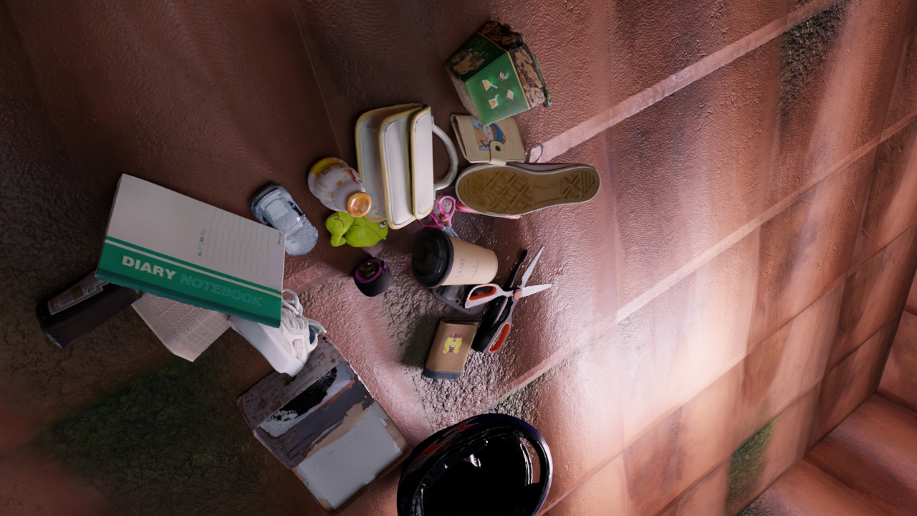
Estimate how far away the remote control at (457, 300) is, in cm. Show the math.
Opposite edges: (431, 289), (480, 312)
Real span across the line of sight: about 9.5 cm
Apparent span = sqrt((480 - 431)^2 + (312 - 289)^2) = 54 px
Focal length: about 660 px
Depth = focal length * real span / apparent span = 660 * 9.5 / 54 = 116.1 cm
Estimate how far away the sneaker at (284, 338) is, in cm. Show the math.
Opposite edges: (230, 316), (293, 376)
Real span across the line of sight: about 11.9 cm
Apparent span = sqrt((293 - 230)^2 + (376 - 316)^2) = 87 px
Depth = focal length * real span / apparent span = 660 * 11.9 / 87 = 90.3 cm
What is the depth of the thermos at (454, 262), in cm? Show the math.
Opposite edges: (411, 258), (497, 258)
Real span across the line of sight: about 14.0 cm
Apparent span = 497 - 411 = 86 px
Depth = focal length * real span / apparent span = 660 * 14.0 / 86 = 107.4 cm
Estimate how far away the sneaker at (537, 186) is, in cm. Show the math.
Opposite edges: (455, 189), (599, 189)
Real span across the line of sight: about 23.6 cm
Apparent span = 599 - 455 = 144 px
Depth = focal length * real span / apparent span = 660 * 23.6 / 144 = 108.2 cm
